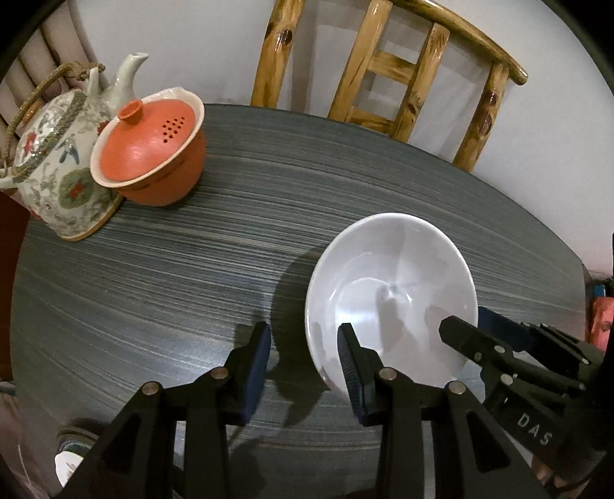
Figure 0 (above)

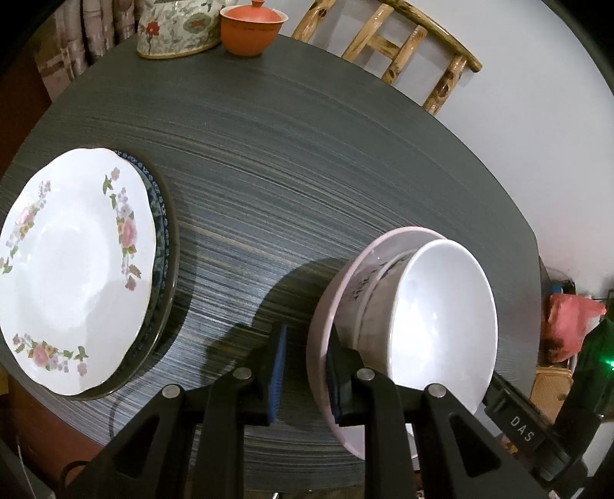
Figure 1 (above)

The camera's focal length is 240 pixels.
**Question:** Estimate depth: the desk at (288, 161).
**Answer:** 20.3 centimeters

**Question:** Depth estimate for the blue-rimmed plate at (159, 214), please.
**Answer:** 13.3 centimeters

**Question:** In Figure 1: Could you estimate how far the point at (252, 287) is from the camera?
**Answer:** 17.1 centimeters

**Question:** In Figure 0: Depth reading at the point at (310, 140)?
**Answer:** 20.3 centimeters

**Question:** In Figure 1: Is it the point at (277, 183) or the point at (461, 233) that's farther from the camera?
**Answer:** The point at (461, 233)

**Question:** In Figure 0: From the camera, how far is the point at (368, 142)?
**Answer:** 21.4 centimeters

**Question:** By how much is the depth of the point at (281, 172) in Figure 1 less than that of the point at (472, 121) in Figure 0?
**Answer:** 3.5 centimeters

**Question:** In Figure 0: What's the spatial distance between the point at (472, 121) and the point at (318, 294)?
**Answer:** 35.1 centimeters

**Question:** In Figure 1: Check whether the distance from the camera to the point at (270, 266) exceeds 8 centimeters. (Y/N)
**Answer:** Y

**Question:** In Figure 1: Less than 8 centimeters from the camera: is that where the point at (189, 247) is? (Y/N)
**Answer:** N

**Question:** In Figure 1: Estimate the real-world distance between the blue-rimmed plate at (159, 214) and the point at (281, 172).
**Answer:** 11.2 centimeters

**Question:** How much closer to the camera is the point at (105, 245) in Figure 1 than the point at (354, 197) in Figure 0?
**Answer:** 7.8 centimeters

